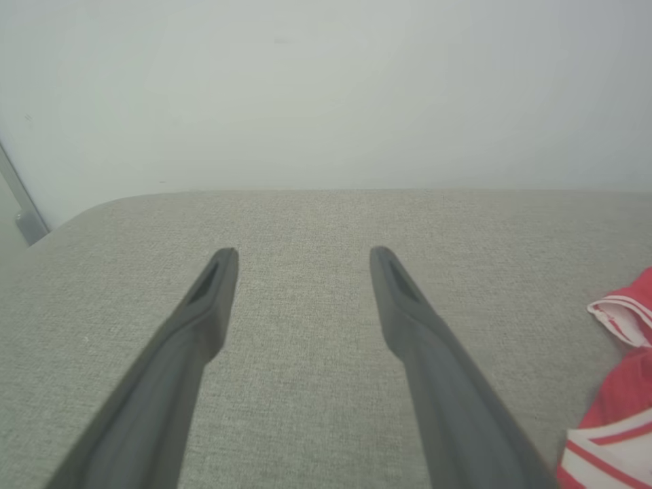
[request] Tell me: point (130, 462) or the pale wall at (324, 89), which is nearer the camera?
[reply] point (130, 462)
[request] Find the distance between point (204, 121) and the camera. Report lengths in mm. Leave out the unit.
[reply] 577
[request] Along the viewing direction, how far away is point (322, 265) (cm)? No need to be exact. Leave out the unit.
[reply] 28
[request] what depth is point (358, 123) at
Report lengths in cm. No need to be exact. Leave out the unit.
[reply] 55
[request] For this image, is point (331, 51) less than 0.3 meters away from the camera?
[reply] No.
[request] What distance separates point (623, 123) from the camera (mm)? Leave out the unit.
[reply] 513
